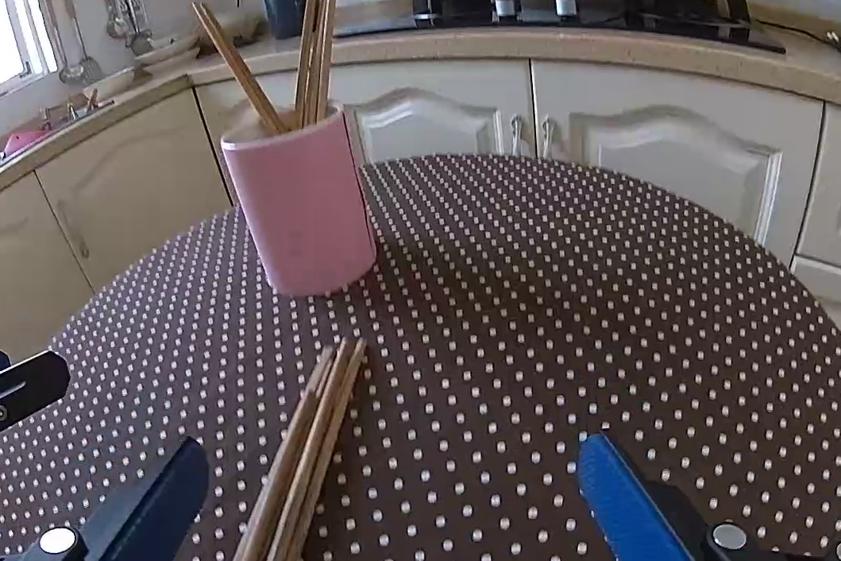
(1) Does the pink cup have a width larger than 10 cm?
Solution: No
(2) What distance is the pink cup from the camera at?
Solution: Roughly 28.1 cm from the viewpoint.
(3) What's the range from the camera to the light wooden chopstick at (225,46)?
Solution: Estimated at 30.4 cm.
